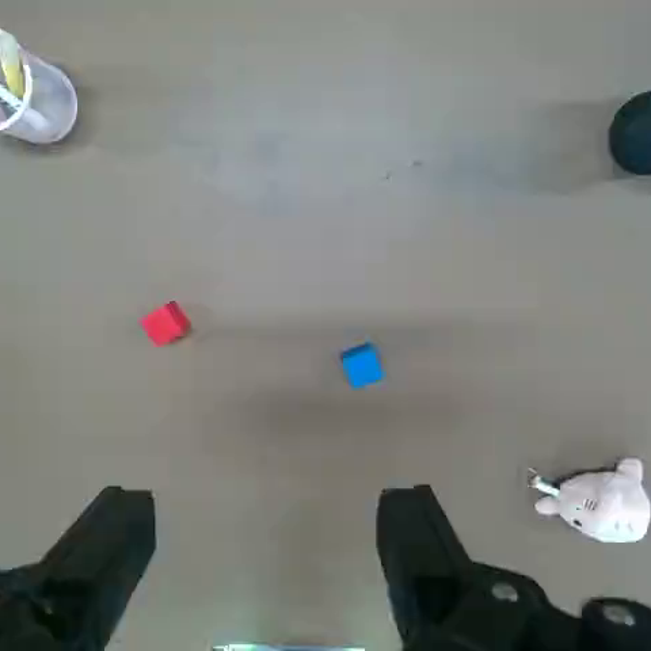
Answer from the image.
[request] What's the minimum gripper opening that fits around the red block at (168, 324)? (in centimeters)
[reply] ~4.3 cm
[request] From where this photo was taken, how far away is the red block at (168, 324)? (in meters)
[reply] ~0.561 m
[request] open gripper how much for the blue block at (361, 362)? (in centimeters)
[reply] ~3.9 cm
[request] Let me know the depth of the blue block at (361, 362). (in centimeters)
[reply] ~56.0 cm
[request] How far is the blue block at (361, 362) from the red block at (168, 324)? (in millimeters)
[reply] ~209 mm
